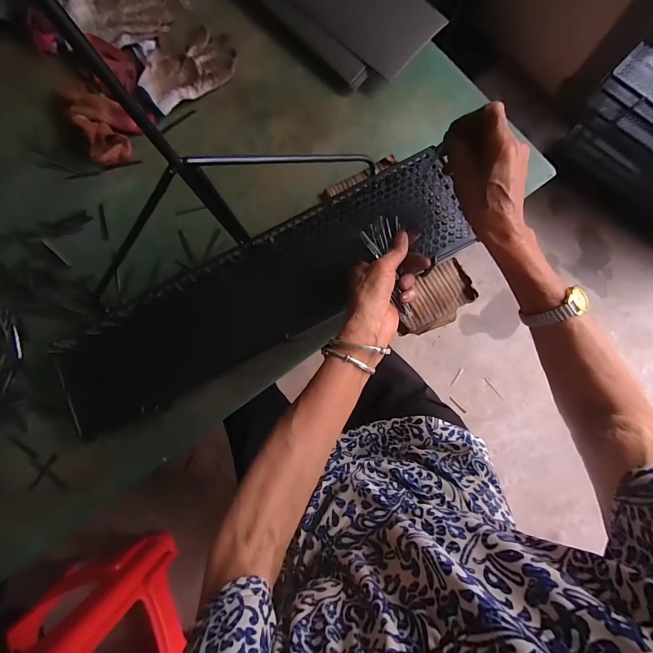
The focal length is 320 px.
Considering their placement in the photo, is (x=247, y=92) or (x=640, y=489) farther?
(x=247, y=92)

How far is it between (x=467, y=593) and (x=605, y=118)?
1216 mm

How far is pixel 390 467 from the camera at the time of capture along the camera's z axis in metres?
0.419

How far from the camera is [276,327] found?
1.492 feet

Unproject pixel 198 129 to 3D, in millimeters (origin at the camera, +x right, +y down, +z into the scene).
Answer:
(-218, -336, 545)

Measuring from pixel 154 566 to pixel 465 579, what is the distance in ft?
3.413

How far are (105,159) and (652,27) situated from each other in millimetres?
1341

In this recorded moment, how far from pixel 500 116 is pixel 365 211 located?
0.181m

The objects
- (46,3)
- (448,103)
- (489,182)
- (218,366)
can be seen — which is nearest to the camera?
(46,3)

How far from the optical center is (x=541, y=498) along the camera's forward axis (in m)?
0.990

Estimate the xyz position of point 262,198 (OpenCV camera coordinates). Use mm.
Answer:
(-108, -217, 541)

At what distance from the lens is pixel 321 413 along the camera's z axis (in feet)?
0.998

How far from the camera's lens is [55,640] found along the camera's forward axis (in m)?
0.711

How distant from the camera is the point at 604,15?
36.16 inches

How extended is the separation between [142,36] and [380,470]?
80.2 cm

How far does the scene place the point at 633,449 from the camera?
0.268 metres

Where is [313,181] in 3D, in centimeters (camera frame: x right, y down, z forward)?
(-2.2, -24.4, 53.8)

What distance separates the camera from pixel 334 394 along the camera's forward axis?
1.007 ft

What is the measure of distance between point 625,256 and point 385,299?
129.4 centimetres

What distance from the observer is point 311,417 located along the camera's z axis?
0.301 meters

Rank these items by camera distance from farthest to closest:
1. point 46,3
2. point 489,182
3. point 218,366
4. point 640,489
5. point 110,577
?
point 110,577 → point 218,366 → point 489,182 → point 640,489 → point 46,3

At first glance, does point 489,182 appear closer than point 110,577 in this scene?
Yes

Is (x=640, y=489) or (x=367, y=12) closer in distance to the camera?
(x=640, y=489)
